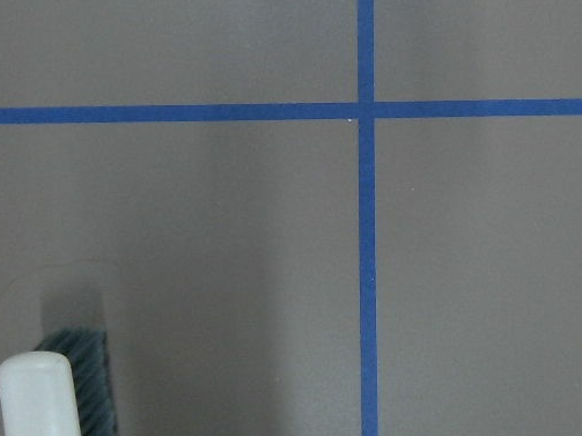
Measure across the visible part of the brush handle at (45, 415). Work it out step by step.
Actual span ≈ 3.6 cm
Opposite edges: (4, 421), (76, 412)
Span in pixels = √((76 − 4)² + (421 − 412)²) = 73 px
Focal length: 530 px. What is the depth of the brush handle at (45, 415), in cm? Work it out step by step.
Depth = focal length × actual span / span in pixels = 530 × 3.6 / 73 = 26.1 cm
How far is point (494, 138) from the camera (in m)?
0.322
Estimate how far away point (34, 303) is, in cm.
32.7
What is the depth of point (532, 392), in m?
0.322
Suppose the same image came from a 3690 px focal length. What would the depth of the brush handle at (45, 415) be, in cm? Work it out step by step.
Depth = focal length × actual span / span in pixels = 3690 × 3.6 / 73 = 182.0 cm
